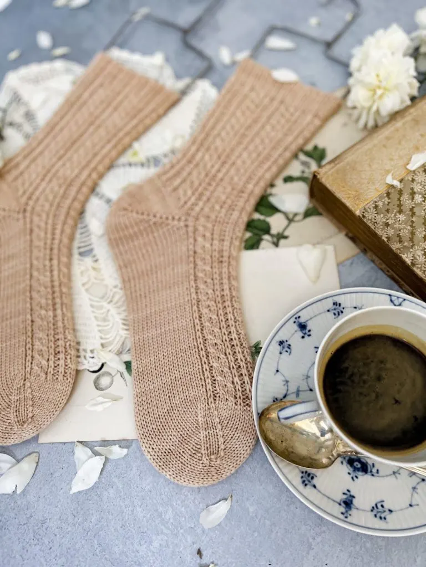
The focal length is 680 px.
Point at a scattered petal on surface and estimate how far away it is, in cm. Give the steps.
Location: (290, 202)
Opposite edges: (269, 201), (308, 203)
Span in the image = √((308 − 269)² + (203 − 201)²) = 39 px
Actual span ≈ 2.7 cm
Depth = focal length × actual span / span in the image = 680 × 2.7 / 39 = 47.1 cm
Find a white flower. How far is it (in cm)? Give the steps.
Location: (381, 87)
Opposite edges: (357, 120), (405, 56)
Span in the image = √((405 − 357)² + (120 − 56)²) = 80 px
Actual span ≈ 5.5 cm
Depth = focal length × actual span / span in the image = 680 × 5.5 / 80 = 46.8 cm
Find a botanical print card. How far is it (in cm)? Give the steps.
Location: (261, 316)
Opposite edges: (39, 441), (331, 251)
Span in the image = √((331 − 39)² + (441 − 251)²) = 348 px
Actual span ≈ 22.6 cm
Depth = focal length × actual span / span in the image = 680 × 22.6 / 348 = 44.2 cm
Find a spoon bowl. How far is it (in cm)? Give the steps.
Location: (302, 438)
Opposite edges: (259, 420), (355, 454)
Span in the image = √((355 − 259)² + (454 − 420)²) = 102 px
Actual span ≈ 5.6 cm
Depth = focal length × actual span / span in the image = 680 × 5.6 / 102 = 37.3 cm
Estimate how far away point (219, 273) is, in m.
0.45
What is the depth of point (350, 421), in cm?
36.3
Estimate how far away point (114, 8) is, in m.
0.55
